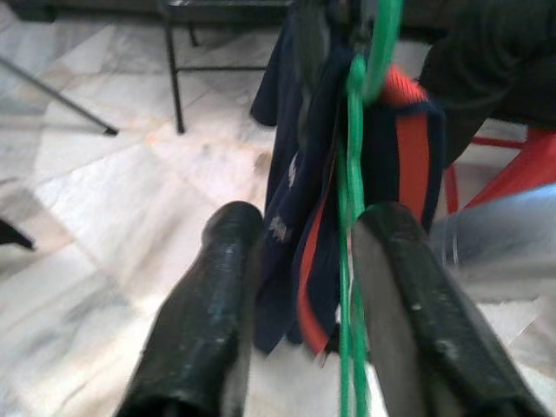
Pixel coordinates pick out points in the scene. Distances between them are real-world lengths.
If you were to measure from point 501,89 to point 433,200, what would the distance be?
53.5cm

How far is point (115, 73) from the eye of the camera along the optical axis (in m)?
1.179

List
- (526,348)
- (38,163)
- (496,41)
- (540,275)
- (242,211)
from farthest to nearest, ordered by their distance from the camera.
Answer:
(38,163) → (526,348) → (496,41) → (540,275) → (242,211)

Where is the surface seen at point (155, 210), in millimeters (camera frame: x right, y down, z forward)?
(-340, 3, 932)

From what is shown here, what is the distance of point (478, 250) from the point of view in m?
0.311

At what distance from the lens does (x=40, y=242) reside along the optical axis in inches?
34.43

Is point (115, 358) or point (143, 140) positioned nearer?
point (115, 358)

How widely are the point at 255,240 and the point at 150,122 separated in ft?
3.616

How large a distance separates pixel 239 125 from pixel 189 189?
0.886 feet

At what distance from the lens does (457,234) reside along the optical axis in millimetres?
330

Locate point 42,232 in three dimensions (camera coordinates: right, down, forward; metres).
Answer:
(-0.623, 0.059, 0.888)

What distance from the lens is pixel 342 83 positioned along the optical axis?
122mm

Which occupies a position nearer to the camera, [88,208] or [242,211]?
[242,211]

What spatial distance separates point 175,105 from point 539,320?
3.713ft

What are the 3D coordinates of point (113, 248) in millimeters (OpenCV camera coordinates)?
(-429, 100, 875)

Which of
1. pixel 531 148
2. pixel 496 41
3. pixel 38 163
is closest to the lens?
pixel 496 41

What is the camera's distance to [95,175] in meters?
0.978

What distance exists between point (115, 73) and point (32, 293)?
76.0cm

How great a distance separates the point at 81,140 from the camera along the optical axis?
40.72 inches

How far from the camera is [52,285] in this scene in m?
0.823

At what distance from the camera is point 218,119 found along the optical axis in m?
1.096

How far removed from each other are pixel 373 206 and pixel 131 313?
0.835 metres

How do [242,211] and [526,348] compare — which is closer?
[242,211]
